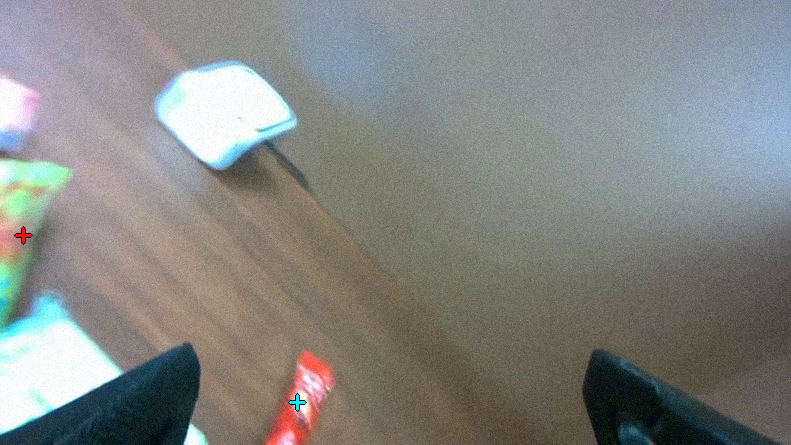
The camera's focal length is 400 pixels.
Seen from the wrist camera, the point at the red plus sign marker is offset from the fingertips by 202 mm left.
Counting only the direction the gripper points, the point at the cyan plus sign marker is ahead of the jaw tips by 159 mm.
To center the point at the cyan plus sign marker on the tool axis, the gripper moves 77 mm left and 195 mm down.
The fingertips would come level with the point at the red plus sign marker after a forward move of 121 mm.
